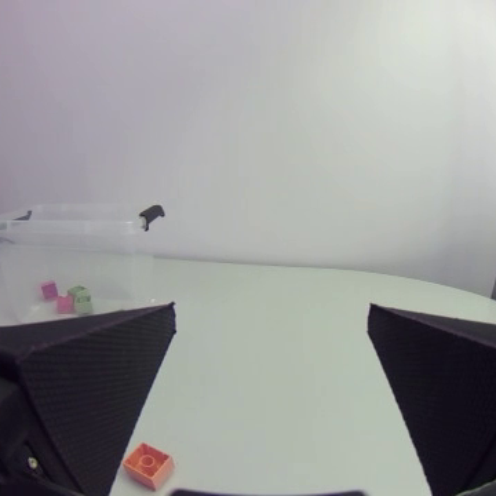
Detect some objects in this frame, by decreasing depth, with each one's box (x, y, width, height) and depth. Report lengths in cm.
1. pink block: [56, 295, 18, 19], 38.9 cm
2. pink block: [40, 281, 18, 19], 37.9 cm
3. orange toy block: [123, 444, 51, 46], 19.1 cm

